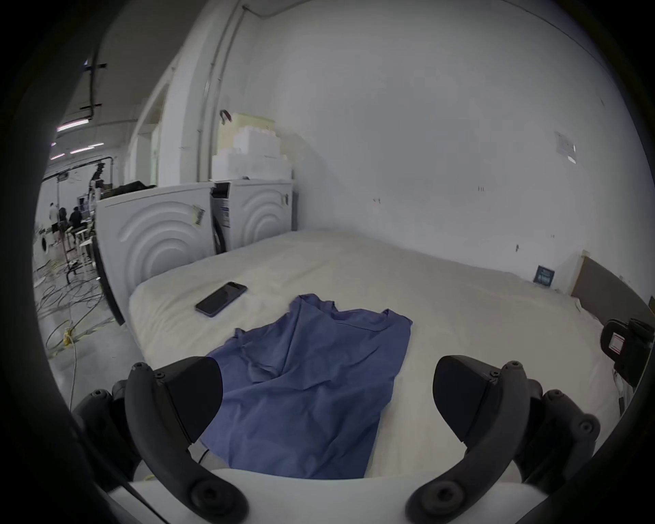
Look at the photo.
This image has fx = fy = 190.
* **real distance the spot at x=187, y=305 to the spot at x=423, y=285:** 79.0cm
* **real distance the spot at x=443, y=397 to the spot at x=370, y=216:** 125.8cm
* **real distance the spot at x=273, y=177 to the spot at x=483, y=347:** 136.4cm
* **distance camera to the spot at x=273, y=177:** 117.4cm
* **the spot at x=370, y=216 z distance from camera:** 124.4cm
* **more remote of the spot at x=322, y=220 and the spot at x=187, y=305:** The spot at x=322, y=220
